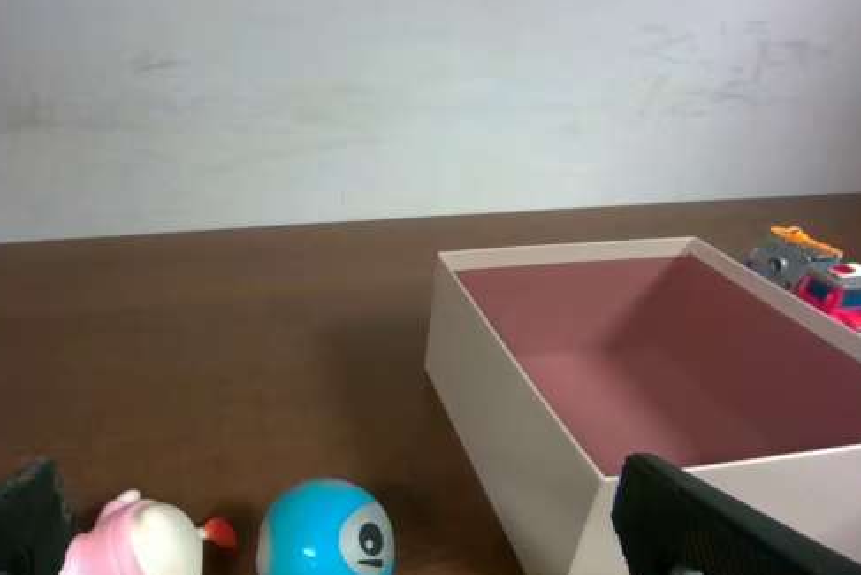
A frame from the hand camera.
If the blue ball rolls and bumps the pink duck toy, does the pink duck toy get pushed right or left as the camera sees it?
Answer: left
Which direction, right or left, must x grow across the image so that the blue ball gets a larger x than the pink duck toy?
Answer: right
